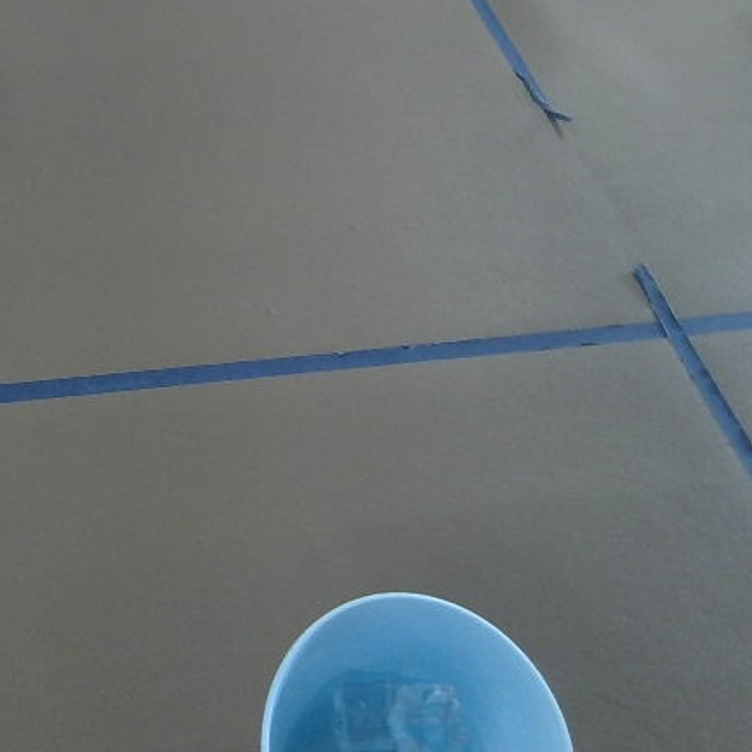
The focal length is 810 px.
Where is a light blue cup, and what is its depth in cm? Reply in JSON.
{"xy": [391, 634], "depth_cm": 23.1}
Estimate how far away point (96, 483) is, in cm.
32.5
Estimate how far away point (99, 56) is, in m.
0.495
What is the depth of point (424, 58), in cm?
51.8
